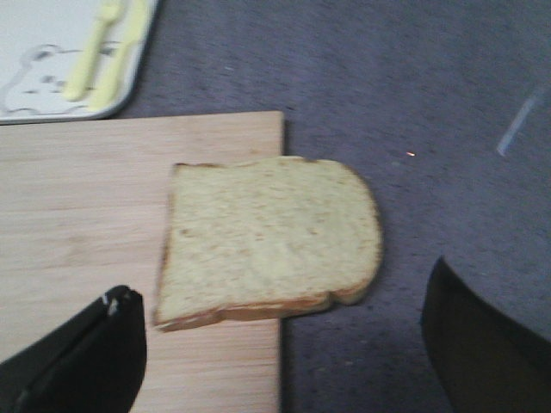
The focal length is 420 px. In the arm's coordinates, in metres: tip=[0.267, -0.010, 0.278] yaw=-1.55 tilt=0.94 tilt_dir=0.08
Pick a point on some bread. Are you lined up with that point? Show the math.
Bread: at (274, 237)
Spot straight below the gripper: (305, 400)
Gap right in the picture: about -0.014 m
Gap up in the picture: about 0.093 m
Picture right, in the arm's axes = (cos(yaw), sin(yaw)) = (cos(-1.55), sin(-1.55)) = (0.021, -1.000)
Picture up, in the arm's axes = (-sin(yaw), cos(yaw)) = (1.000, 0.021)
Move = gap right * picture right + gap up * picture up = -0.014 * (0.021, -1.000) + 0.093 * (1.000, 0.021) = (0.093, 0.016) m
New position = tip + move = (0.267, -0.010) + (0.093, 0.016) = (0.360, 0.006) m
Length of the move = sqrt(0.093^2 + 0.016^2) = 0.094 m
Lined up (within 0.02 m)? 0.094 >= 0.02, so no
